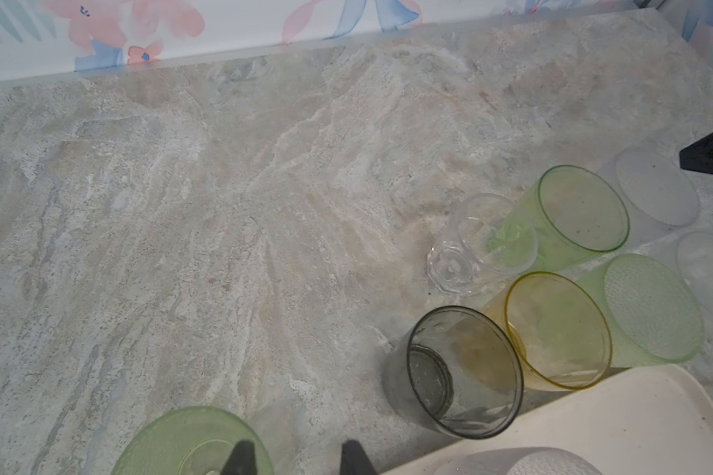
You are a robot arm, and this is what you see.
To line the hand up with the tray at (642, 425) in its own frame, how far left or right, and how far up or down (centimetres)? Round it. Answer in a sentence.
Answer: The gripper should go 28 centimetres right and 17 centimetres down.
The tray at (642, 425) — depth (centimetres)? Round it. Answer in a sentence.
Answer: I'd estimate 30 centimetres.
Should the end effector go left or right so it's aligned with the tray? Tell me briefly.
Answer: Easy: right.
